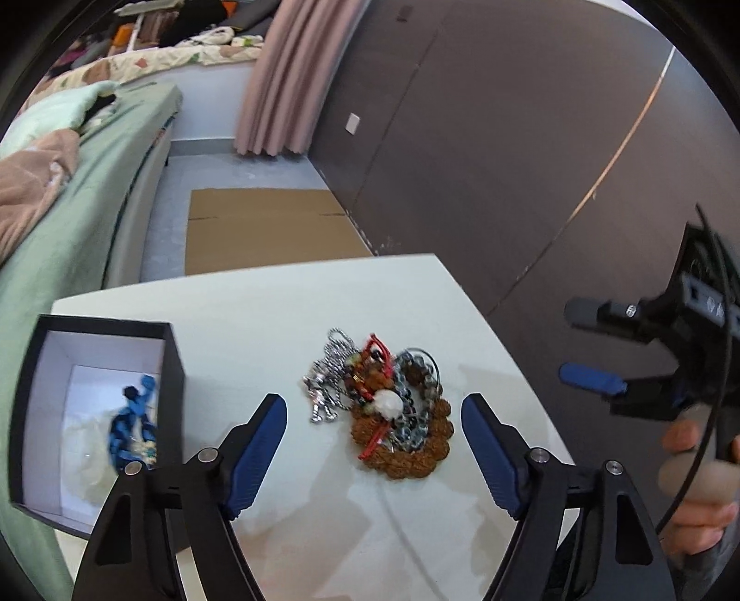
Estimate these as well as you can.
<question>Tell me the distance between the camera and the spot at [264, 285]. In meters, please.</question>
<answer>It's 0.233 metres away.</answer>
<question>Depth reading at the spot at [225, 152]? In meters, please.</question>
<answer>The depth is 1.217 metres.</answer>
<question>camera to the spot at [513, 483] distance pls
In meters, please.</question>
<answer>It's about 0.062 metres away.</answer>
